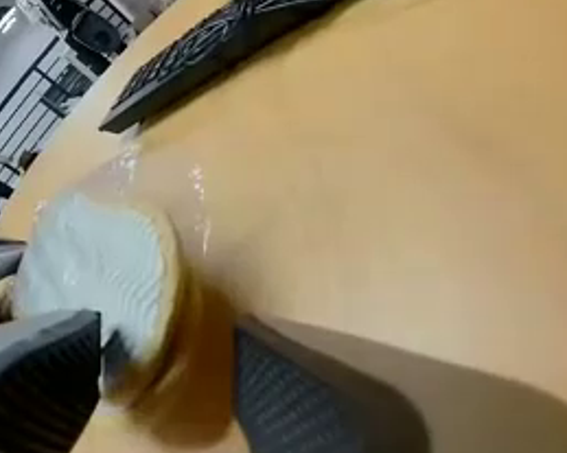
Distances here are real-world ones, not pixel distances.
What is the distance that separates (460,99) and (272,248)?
104 mm

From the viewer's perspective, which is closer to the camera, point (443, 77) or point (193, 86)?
point (443, 77)

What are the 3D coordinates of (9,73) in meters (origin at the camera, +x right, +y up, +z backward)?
(-3.567, 1.980, -3.030)

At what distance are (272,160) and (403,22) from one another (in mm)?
113

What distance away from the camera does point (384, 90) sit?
16.2cm

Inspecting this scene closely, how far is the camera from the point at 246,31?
0.722 ft

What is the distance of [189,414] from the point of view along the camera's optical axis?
0.429 ft

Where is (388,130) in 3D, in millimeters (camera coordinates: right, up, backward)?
(49, 42, -151)

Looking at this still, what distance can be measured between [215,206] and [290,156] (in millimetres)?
51

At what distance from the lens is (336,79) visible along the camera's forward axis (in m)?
0.185

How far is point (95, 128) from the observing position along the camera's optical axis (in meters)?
0.416

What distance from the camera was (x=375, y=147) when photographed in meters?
0.152

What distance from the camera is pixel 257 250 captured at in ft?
0.522

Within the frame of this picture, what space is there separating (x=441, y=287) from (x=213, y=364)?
91mm

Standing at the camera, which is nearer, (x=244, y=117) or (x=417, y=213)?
(x=417, y=213)

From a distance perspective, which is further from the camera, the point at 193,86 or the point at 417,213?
the point at 193,86

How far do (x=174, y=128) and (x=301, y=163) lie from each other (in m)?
0.148

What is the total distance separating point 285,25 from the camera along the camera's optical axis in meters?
0.222

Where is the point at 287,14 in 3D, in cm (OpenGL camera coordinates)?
(1.2, 14.9, -21.1)

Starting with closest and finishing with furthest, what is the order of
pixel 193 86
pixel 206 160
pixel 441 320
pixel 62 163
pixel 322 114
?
pixel 441 320, pixel 322 114, pixel 206 160, pixel 193 86, pixel 62 163

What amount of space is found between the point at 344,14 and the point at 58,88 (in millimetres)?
4628

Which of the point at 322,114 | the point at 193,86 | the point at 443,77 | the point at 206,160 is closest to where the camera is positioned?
the point at 443,77

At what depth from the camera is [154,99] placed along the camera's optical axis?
273 millimetres
